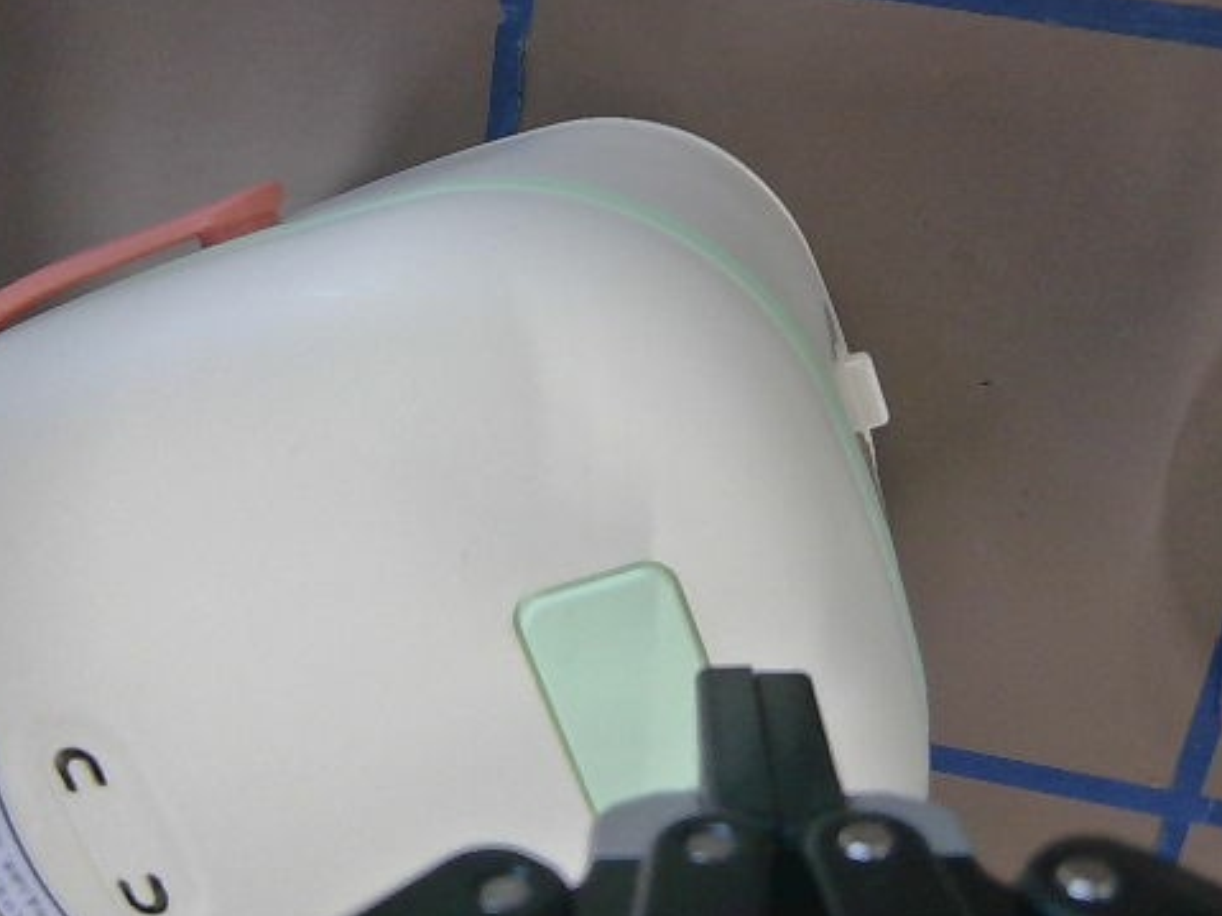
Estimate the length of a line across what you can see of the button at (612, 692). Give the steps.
Real size ~ 2.6 cm
Opposite edges: (548, 714), (706, 662)
Apparent size = sqrt((706 - 548)**2 + (714 - 662)**2) = 166 px
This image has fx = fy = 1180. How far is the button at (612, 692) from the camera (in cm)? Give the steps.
Depth = focal length * real size / apparent size = 1180 * 2.6 / 166 = 18.5 cm
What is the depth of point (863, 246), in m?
0.341
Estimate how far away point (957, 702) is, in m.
0.379
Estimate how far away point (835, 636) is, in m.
0.183
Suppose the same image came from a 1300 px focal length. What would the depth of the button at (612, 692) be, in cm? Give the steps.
Depth = focal length * real size / apparent size = 1300 * 2.6 / 166 = 20.4 cm
